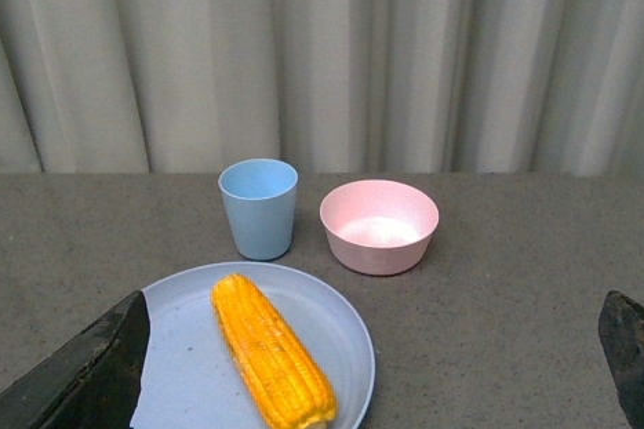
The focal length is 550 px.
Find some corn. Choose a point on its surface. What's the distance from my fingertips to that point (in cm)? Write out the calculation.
Where the fingertips would meet: pixel (360, 305), depth ≈ 10.0 cm
Corn: pixel (287, 385), depth ≈ 36.8 cm
Ahead = object depth - fingertip depth = 36.8 - 10.0 = 26.8 cm
Right of the fingertips ≈ -2.8 cm
Down from the fingertips ≈ 11.4 cm
Straight-line distance = √(ahead² + right² + down²) = √(26.8² + (-2.8)² + 11.4²) = 29.3 cm
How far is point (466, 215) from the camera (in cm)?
63.4
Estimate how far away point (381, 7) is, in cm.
64.6
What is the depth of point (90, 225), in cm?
61.9
